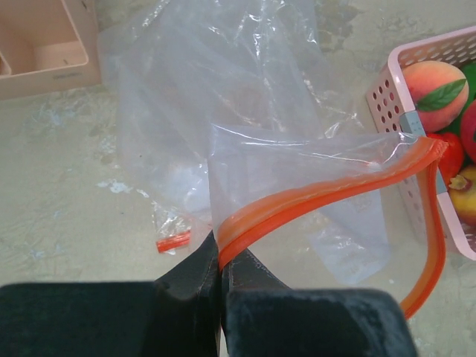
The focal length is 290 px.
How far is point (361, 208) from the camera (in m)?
0.319
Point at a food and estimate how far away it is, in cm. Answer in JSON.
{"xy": [436, 85], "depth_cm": 27.3}
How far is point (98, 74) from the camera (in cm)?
33.5
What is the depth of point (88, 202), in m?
0.329
